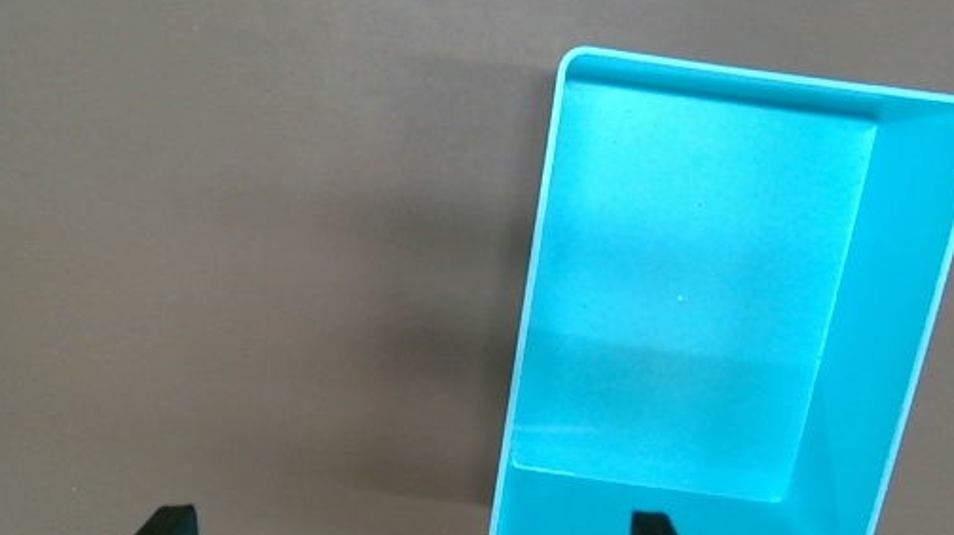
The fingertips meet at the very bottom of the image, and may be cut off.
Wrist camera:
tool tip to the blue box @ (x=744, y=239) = 425 millimeters
